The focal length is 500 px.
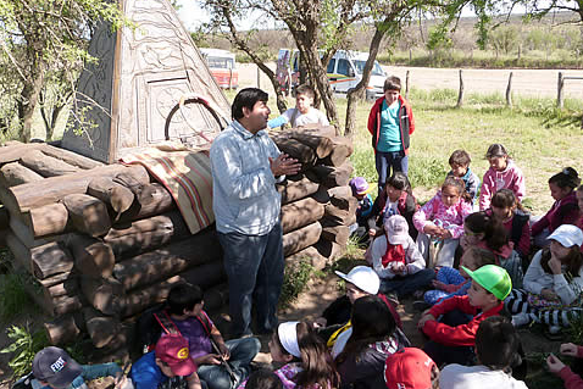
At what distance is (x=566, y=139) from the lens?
38.4ft

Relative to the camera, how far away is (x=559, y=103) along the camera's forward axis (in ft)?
49.7

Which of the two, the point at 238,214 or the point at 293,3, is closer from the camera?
the point at 238,214

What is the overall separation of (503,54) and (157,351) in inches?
1654

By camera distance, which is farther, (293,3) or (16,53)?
(16,53)

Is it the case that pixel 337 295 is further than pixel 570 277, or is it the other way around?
pixel 337 295

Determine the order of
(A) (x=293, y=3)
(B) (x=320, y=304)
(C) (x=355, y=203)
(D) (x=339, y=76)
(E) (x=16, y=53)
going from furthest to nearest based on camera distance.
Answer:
(D) (x=339, y=76)
(E) (x=16, y=53)
(A) (x=293, y=3)
(C) (x=355, y=203)
(B) (x=320, y=304)

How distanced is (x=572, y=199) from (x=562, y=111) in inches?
436

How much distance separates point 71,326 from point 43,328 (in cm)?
76

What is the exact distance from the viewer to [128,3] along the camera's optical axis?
5835 millimetres

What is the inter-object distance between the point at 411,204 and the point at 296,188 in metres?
1.24

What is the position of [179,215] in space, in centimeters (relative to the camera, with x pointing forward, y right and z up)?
(451, -101, -19)

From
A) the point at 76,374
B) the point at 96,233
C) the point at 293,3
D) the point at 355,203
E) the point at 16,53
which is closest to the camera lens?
the point at 76,374

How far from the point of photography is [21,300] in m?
4.92

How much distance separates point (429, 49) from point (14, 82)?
861cm

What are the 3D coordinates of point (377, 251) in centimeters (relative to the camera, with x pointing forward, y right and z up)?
(499, 87, -58)

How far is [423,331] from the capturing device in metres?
3.78

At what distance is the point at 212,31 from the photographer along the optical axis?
8.96 metres

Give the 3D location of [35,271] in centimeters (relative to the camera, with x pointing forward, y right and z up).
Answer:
(374, -192, -58)

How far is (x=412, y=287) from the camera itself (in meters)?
4.94

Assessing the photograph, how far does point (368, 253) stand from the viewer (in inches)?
207

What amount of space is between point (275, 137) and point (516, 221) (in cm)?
264

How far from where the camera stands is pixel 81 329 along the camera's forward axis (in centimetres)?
396
